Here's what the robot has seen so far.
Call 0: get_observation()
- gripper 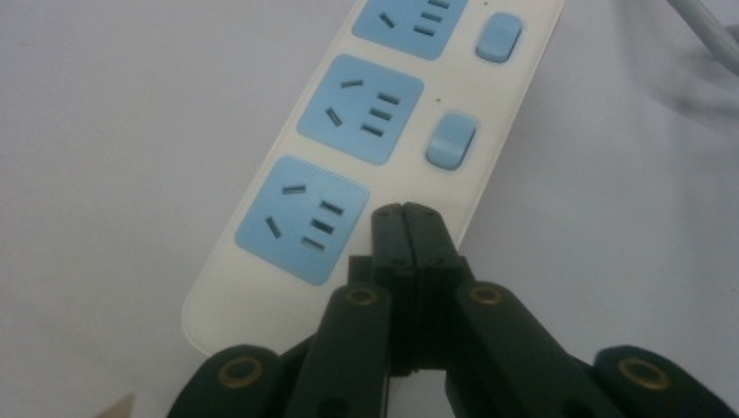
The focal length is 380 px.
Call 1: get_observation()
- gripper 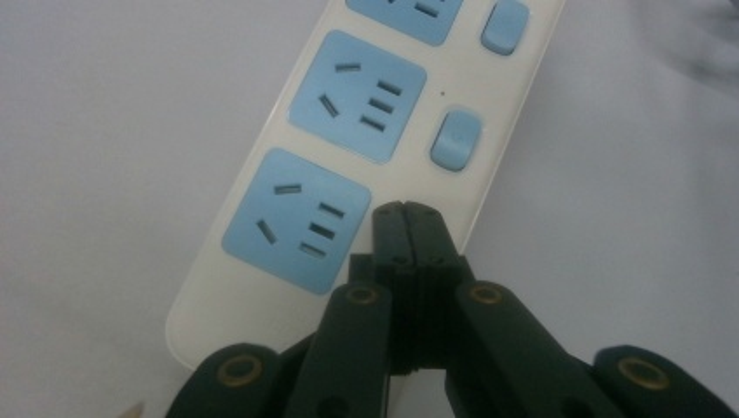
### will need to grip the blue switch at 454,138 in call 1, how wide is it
approximately 10 millimeters

